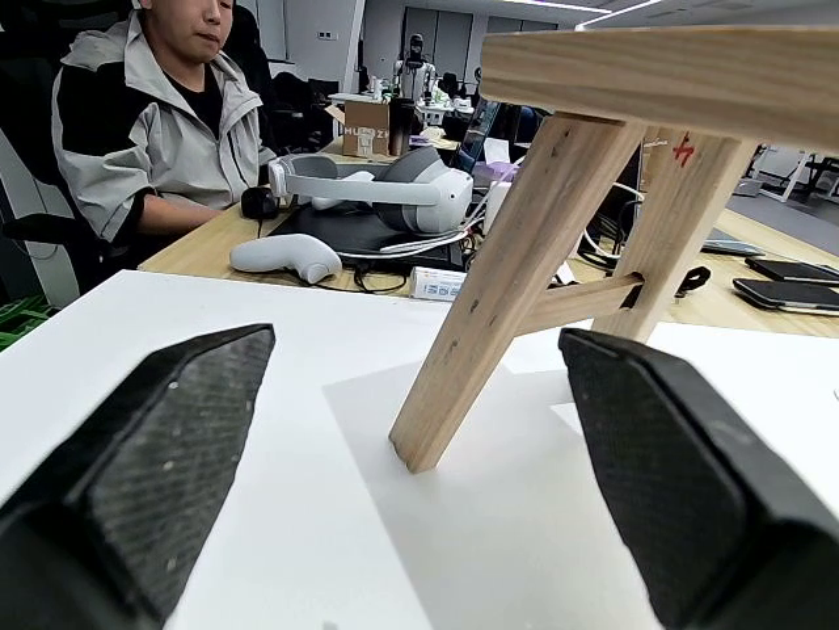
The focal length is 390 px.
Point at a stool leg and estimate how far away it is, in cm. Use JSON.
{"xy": [506, 282], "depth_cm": 18.1}
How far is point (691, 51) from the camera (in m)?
0.097
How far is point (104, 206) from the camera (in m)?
0.761
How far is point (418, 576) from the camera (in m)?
0.196
